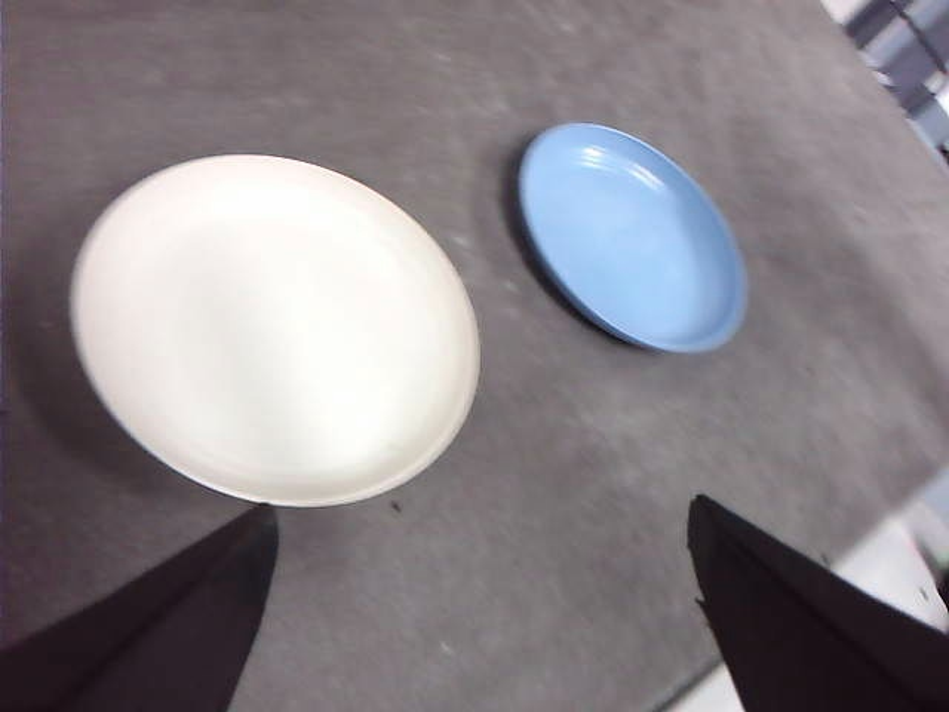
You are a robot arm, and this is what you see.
**Question:** Taking the white plate at pixel <275, 327> as the fixed target, in which direction, right or left, must the blue plate at pixel <630, 238> travel within the frame?
[a] right
[b] left
**Answer:** [b] left

**Question:** i'm wondering: would 0.55 m forward take the fingertips past the white plate at pixel <275, 327>?
[a] No
[b] Yes
**Answer:** [b] Yes

**Question:** Along the gripper's pointing axis, does a displacement of 0.82 m leave the fingertips short of the plane level with the blue plate at pixel <630, 238>?
[a] Yes
[b] No
**Answer:** [b] No

